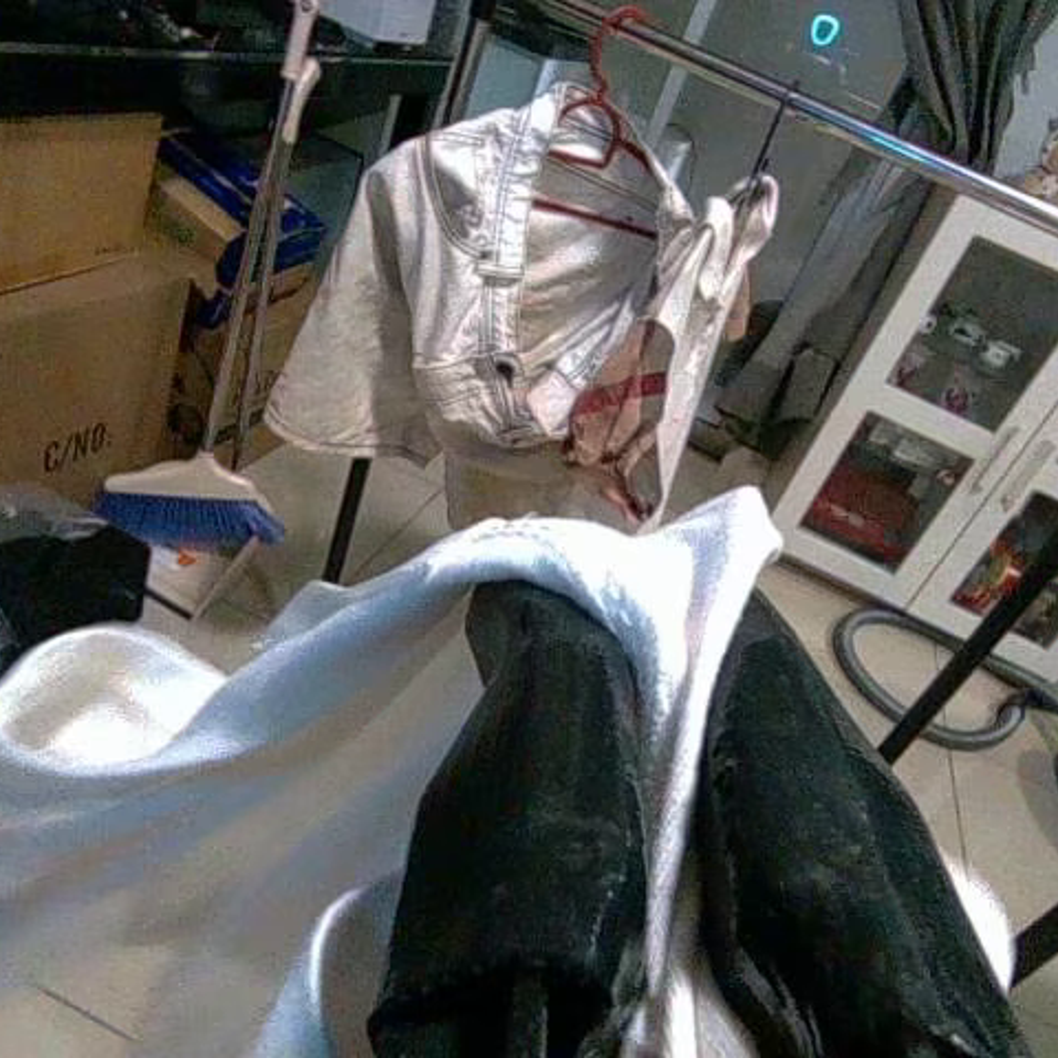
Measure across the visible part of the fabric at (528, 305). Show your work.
Physical size ≈ 40.4 cm
Endpoints: (450, 489), (605, 126)
Apparent size = √((605 - 450)² + (489 - 126)²) = 395 px
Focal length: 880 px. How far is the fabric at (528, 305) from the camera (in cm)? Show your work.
Depth = focal length · physical size / apparent size = 880 · 40.4 / 395 = 90.0 cm
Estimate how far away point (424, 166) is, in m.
0.801
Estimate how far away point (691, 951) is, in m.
0.062
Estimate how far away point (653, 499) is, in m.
0.812
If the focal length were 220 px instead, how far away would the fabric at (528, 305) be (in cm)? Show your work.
Depth = focal length · physical size / apparent size = 220 · 40.4 / 395 = 22.5 cm
